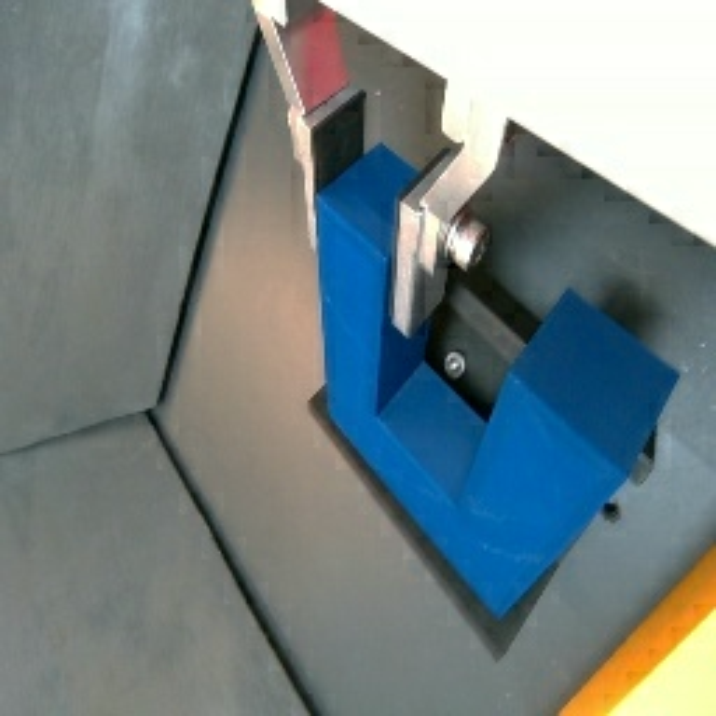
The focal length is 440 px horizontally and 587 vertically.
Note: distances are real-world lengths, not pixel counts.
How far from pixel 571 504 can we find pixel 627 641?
0.101 meters

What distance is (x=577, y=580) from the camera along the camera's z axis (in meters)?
0.187

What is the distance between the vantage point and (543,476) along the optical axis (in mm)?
109

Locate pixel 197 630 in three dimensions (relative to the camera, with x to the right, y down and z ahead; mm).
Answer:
(-107, 144, 305)

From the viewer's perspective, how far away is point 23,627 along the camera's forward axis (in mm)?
314

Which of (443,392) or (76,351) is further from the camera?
(76,351)

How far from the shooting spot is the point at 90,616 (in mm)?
314

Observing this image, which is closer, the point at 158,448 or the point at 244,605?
the point at 244,605

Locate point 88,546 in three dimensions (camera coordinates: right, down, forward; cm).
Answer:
(-20.2, 11.0, 33.4)

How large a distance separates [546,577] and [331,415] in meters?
0.106

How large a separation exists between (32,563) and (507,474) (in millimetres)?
368

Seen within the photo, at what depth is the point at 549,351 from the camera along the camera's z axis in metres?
0.108

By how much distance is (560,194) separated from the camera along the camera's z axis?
18.0cm

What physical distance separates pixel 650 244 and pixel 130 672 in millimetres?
355

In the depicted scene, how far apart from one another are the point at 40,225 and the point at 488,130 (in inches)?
12.82

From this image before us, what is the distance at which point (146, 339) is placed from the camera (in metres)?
0.338

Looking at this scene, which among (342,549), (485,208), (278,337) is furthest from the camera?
(278,337)

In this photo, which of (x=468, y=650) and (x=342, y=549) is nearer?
(x=468, y=650)

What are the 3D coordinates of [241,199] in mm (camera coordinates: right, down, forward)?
(-73, -80, 295)

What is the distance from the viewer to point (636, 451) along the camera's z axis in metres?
0.096

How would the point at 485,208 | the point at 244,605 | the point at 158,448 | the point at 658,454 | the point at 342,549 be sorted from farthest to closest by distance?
1. the point at 158,448
2. the point at 244,605
3. the point at 342,549
4. the point at 485,208
5. the point at 658,454

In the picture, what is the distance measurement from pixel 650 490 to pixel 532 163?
0.361 ft

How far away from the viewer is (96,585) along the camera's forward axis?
32.2 centimetres
